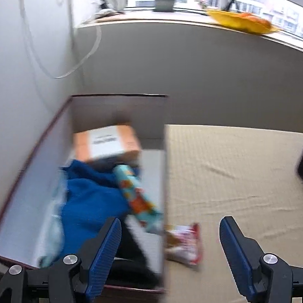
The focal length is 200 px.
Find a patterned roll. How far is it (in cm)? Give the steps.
Position in the image: (138, 202)
Endpoints: (116, 166), (157, 230)
Apparent size = √((157 − 116)² + (230 − 166)²) = 76 px
True size ≈ 11.1 cm
Depth = focal length × true size ÷ apparent size = 200 × 11.1 ÷ 76 = 29.2 cm
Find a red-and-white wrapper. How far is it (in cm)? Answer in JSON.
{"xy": [187, 245], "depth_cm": 24.5}
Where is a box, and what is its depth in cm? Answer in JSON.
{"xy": [21, 206], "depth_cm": 19.6}
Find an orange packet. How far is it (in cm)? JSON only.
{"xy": [106, 144], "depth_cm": 31.7}
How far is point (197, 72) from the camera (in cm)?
63.7
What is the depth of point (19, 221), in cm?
18.8
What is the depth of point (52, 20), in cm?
35.9
